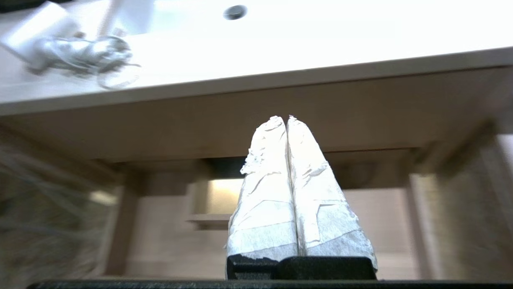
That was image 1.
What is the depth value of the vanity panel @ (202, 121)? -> 602 mm.
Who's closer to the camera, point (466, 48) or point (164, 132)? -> Point (466, 48) is closest.
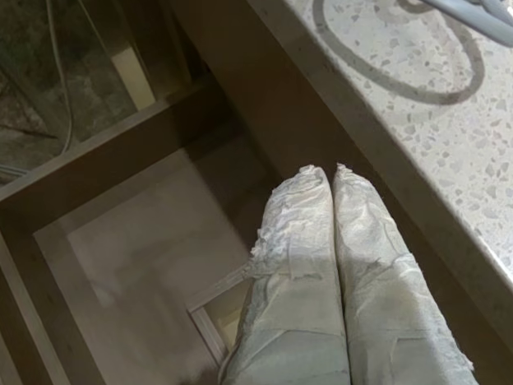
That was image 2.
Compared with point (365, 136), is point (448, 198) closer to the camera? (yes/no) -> Yes
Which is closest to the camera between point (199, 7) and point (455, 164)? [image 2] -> It looks like point (455, 164) is nearer.
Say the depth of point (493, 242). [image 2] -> Around 195 mm.
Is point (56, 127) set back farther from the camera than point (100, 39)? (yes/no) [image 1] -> Yes
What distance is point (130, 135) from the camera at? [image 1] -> Approximately 682 mm.
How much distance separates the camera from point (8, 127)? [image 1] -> About 678 mm.
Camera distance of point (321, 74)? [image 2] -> The camera is 248 mm from point (321, 74).
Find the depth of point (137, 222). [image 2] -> That's 844 mm.
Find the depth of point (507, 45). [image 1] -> I'd say 373 mm.
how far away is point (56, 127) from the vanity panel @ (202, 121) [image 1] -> Estimated: 372 mm.
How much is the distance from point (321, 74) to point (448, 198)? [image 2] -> Roughly 84 mm.
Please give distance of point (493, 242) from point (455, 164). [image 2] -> roughly 33 mm
